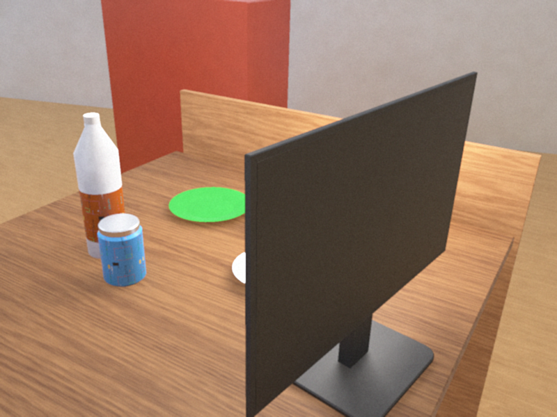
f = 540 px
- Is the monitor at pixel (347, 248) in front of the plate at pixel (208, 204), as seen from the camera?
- Yep
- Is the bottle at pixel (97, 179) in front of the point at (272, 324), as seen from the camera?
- Nope
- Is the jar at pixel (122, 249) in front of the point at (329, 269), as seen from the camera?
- Nope
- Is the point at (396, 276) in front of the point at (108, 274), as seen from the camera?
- Yep
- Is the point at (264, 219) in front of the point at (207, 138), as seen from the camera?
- Yep
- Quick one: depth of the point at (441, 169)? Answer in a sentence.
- Along the camera's viewing axis, the point at (441, 169) is 0.896 m out.
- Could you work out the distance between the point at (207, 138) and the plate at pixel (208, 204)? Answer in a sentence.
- The estimated distance from the plate at pixel (208, 204) to the point at (207, 138) is 0.420 m.
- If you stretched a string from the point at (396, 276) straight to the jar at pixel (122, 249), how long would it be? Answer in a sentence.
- The 3D distance between the point at (396, 276) and the jar at pixel (122, 249) comes to 0.523 m.
